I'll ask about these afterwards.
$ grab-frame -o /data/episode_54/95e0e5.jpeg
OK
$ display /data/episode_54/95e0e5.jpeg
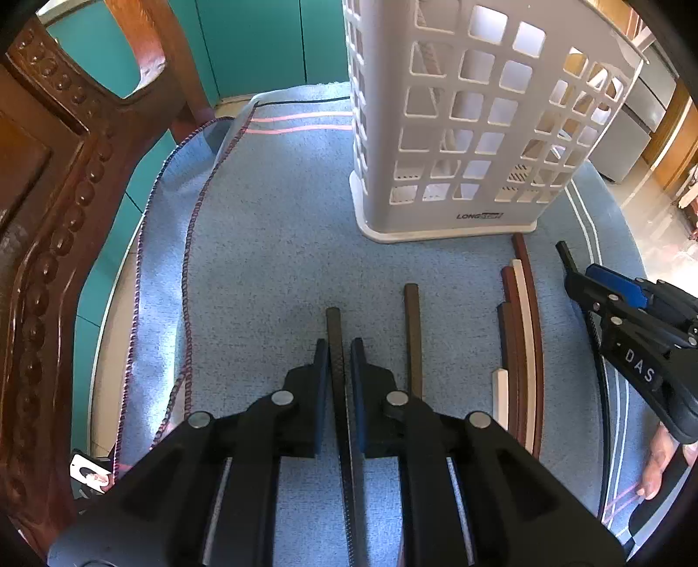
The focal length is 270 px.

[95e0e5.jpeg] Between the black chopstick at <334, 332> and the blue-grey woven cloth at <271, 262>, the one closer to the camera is the black chopstick.
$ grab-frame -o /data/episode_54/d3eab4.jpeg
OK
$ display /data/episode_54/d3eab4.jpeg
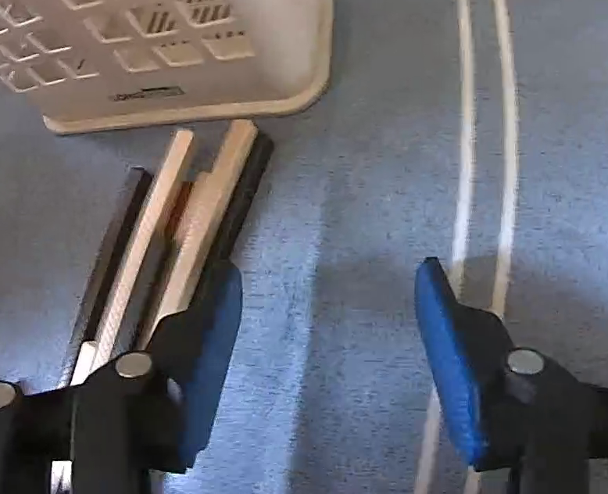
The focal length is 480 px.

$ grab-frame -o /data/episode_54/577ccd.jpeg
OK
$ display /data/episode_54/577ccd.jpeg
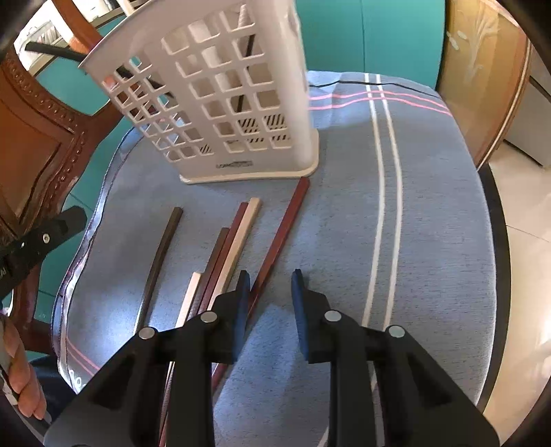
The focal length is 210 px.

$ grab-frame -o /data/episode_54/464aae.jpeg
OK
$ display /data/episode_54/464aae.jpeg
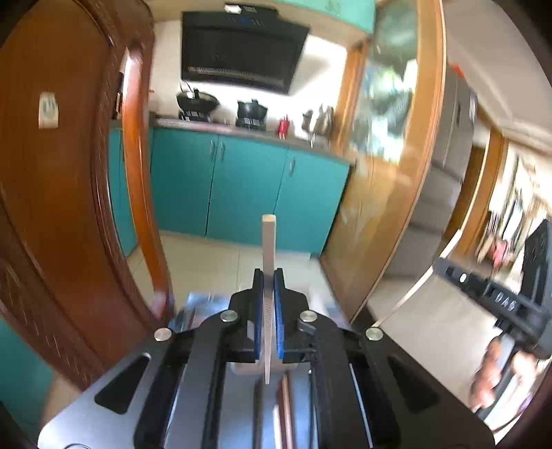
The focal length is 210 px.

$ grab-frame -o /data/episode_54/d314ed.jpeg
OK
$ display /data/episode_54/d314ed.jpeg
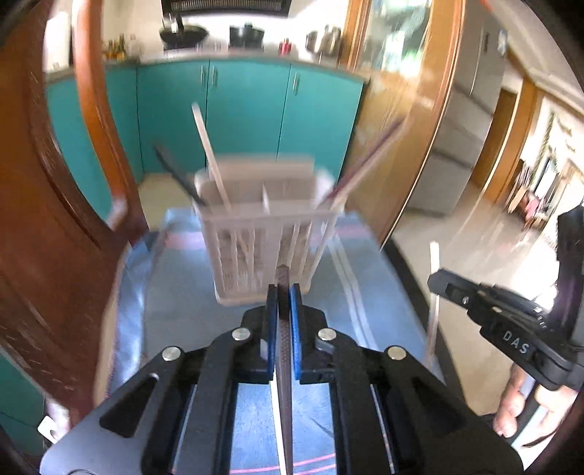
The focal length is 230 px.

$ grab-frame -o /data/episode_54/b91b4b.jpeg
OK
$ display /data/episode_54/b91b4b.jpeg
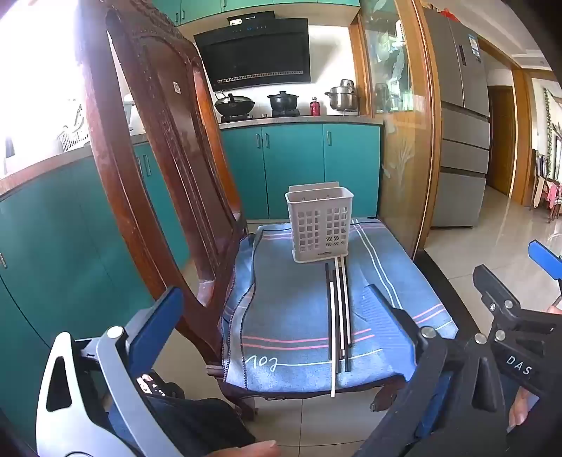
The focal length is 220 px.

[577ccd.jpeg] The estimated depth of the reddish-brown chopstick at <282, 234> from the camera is 15 centimeters.
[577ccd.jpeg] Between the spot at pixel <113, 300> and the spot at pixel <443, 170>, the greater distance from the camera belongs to the spot at pixel <113, 300>.
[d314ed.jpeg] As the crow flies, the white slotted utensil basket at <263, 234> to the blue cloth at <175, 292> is 19 centimeters.
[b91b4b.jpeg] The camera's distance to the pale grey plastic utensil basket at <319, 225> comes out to 47 centimeters.
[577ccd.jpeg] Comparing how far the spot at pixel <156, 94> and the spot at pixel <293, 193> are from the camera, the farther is the spot at pixel <293, 193>.
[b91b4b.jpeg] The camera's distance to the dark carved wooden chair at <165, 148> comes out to 25 centimeters.
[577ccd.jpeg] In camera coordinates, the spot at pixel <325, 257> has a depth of 14 centimeters.
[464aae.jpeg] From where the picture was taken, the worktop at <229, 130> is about 110 centimeters away.
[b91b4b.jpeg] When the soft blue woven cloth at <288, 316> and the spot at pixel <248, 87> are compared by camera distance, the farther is the spot at pixel <248, 87>.
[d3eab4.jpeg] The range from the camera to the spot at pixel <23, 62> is 15 centimeters.
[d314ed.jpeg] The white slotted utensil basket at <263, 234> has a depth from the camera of 21 centimeters.
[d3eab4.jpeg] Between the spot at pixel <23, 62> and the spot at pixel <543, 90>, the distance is 20 centimeters.
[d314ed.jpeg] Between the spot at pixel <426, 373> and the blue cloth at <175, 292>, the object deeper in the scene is the blue cloth at <175, 292>.
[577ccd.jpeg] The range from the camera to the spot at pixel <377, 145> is 16 centimeters.
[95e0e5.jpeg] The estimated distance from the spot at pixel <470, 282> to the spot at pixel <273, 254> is 12 centimeters.
